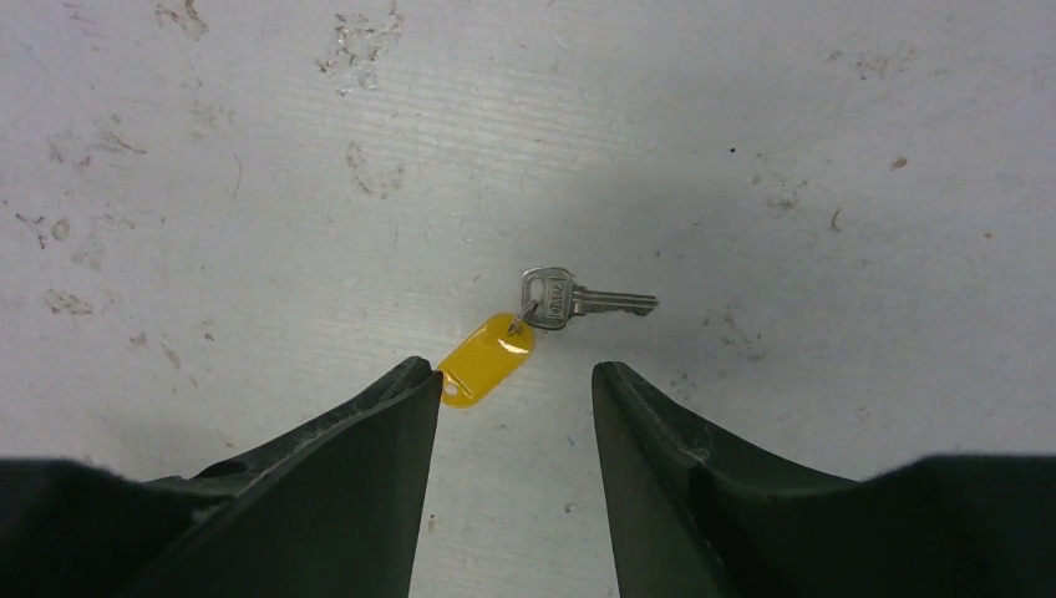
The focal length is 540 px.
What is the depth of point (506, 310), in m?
0.218
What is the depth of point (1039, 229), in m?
0.196
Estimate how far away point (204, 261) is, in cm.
22.4
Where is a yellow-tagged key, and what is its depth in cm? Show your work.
Location: (496, 348)
Edges: (464, 340), (502, 380)
Span in pixels = sqrt((502 - 464)**2 + (380 - 340)**2) = 55 px
Real span ~ 2.2 cm
Distance = focal length * real span / span in pixels = 540 * 2.2 / 55 = 21.6 cm
